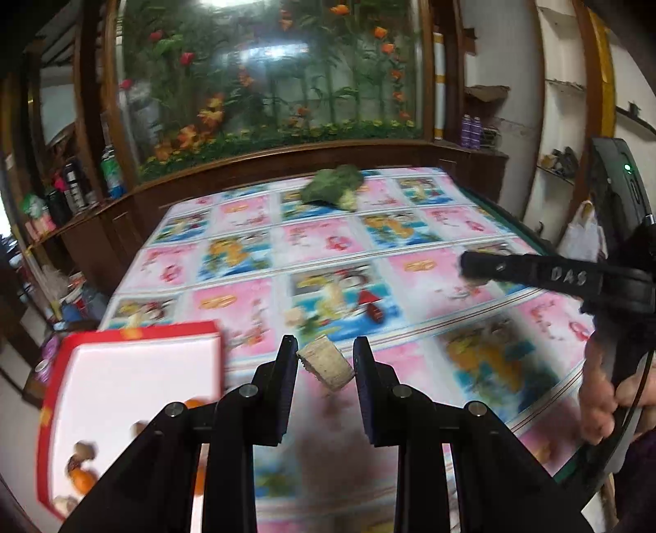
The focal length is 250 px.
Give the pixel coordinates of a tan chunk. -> (325, 368)
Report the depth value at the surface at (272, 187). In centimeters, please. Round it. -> About 60 cm.
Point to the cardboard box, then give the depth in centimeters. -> I can't answer that: there isn't a cardboard box in the photo.
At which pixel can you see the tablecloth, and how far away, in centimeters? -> (431, 287), 32 cm
